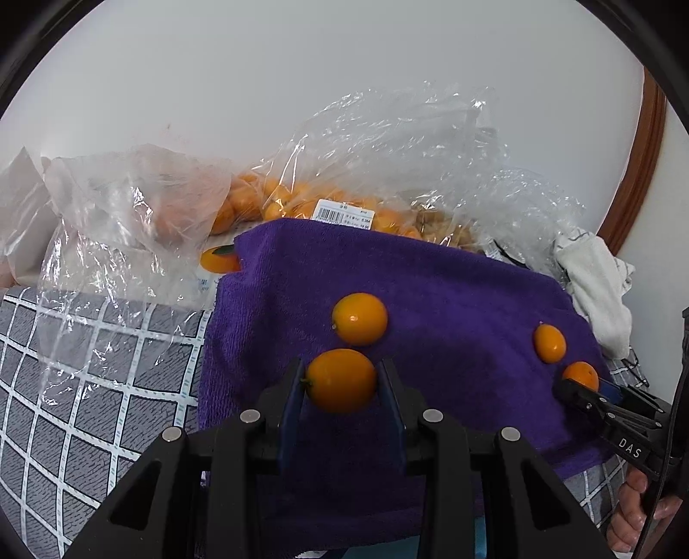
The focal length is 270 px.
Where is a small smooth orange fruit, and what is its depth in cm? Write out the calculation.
Location: (340, 377)
Edge pixels: (339, 348), (339, 413)
Size in pixels = 413 - 348 = 65 px
Physical size: about 2.8 cm
Distance from the camera = focal length * physical size / size in pixels = 270 * 2.8 / 65 = 11.6 cm
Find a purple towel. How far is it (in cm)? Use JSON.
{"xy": [465, 315], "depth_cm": 21.5}
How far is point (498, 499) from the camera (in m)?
0.045
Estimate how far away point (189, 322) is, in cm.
15.3
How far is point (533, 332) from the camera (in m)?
0.216
